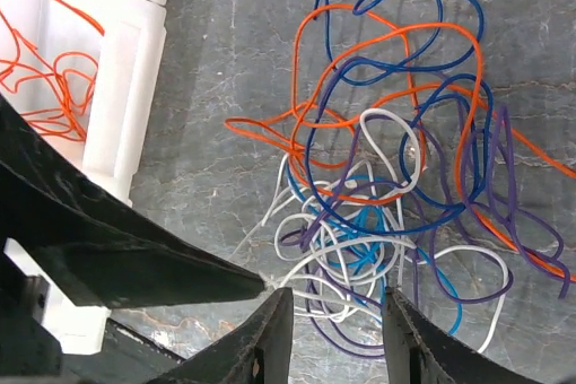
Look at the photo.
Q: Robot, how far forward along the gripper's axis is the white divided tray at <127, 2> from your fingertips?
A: about 0.176 m
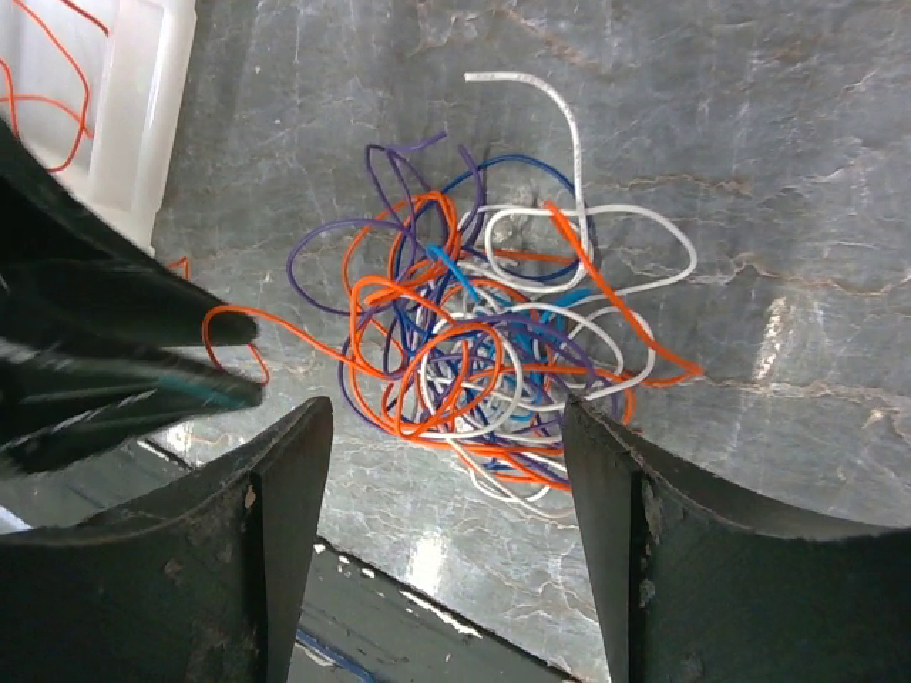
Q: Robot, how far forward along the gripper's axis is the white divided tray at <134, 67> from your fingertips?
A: about 0.157 m
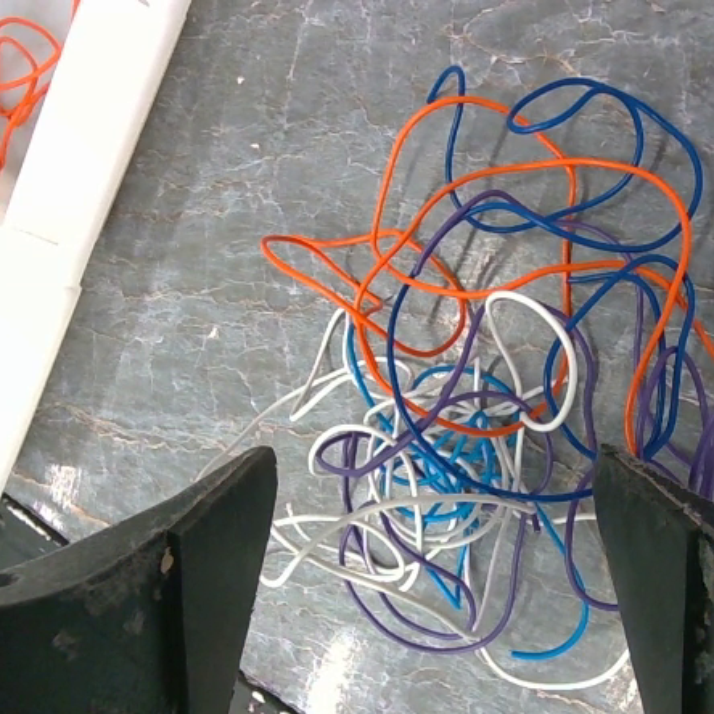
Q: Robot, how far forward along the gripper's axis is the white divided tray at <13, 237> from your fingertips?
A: about 0.105 m
